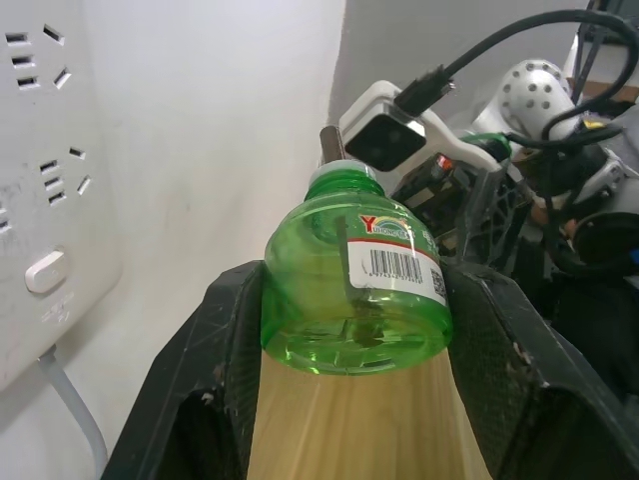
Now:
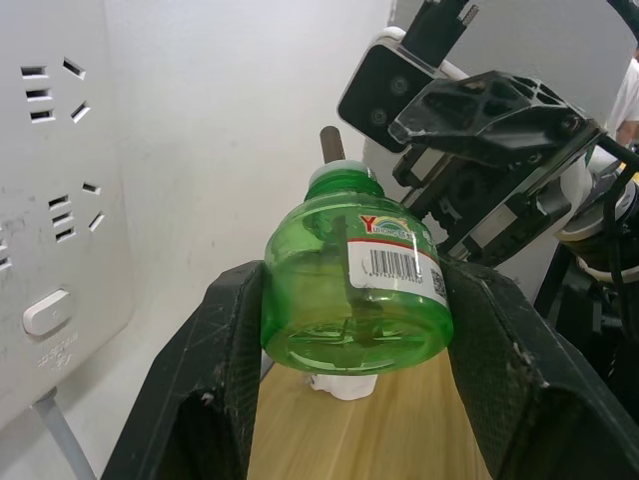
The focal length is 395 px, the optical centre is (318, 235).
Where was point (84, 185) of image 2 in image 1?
[70, 150]
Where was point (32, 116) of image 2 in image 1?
[19, 83]
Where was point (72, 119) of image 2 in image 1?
[55, 85]
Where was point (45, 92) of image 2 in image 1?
[29, 59]
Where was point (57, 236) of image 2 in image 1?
[50, 199]
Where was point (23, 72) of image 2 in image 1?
[7, 39]
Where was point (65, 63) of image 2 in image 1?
[45, 29]
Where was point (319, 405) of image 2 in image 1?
hidden
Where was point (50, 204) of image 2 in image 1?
[41, 169]
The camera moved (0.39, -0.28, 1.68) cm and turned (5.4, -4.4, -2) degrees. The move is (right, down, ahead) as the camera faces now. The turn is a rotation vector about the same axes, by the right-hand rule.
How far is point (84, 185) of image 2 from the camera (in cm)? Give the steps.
Match in image 1: (70, 150)
Lens distortion: small
Corrected for the turn = (70, 150) rotated by (-5.4, 4.4, 2) degrees = (116, 184)
Parallax in x = 116 - 84 = 32 px
Pixels from centre = 116 - 318 = -202 px
Depth = (focal length * move right - pixels from centre * move ahead) / parallax = (395 * 0.39 - (-202) * 1.68) / 32 = (154.05 - (-339.36)) / 32 = 493.41 / 32 = 15.4 cm
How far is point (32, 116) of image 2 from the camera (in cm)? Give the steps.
Match in image 1: (19, 83)
Lens distortion: small
Corrected for the turn = (19, 83) rotated by (-5.4, 4.4, 2) degrees = (77, 122)
Parallax in x = 77 - 32 = 45 px
Pixels from centre = 77 - 318 = -241 px
Depth = (focal length * move right - pixels from centre * move ahead) / parallax = (395 * 0.39 - (-241) * 1.68) / 45 = (154.05 - (-404.88)) / 45 = 558.93 / 45 = 12.4 cm
